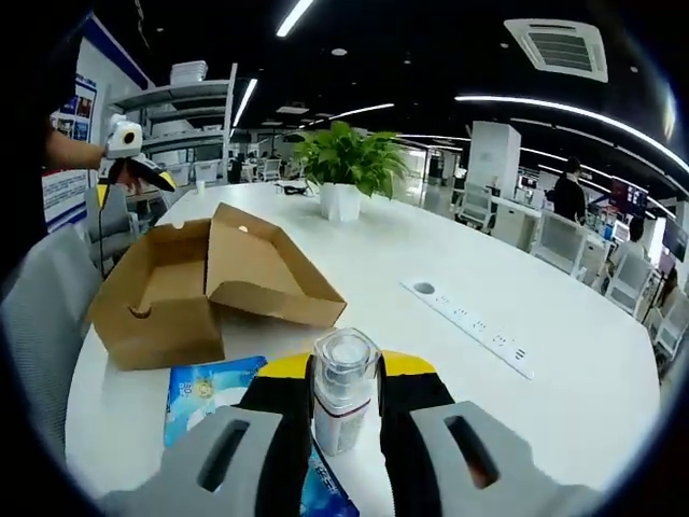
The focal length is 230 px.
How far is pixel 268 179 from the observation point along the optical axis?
544.4cm

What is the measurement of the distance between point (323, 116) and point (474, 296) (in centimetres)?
694.8

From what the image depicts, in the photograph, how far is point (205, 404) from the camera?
0.13 metres

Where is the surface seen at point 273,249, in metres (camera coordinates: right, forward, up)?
(-0.150, 0.461, 0.012)

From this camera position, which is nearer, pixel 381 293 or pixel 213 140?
pixel 381 293

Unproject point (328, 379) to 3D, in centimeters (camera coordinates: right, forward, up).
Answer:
(-0.8, 9.4, -5.8)

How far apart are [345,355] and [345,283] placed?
11.84 inches

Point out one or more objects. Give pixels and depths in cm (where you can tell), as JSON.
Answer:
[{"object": "power strip", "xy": [469, 323], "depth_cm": 30.6}, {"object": "pack", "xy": [211, 388], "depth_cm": 14.4}, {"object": "small clear bottle", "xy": [343, 393]}, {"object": "potted plant", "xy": [345, 172], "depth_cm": 66.1}]

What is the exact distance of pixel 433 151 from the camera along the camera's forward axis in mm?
5547

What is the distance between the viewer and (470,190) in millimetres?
2865

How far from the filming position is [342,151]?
640 millimetres

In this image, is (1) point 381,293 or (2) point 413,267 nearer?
(1) point 381,293

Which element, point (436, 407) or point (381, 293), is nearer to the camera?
point (436, 407)

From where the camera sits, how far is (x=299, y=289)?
13.39 inches

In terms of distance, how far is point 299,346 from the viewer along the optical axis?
10.01 inches

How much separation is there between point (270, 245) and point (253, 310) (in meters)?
0.29

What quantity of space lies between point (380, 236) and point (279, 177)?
5.67m

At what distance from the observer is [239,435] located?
0.05 metres
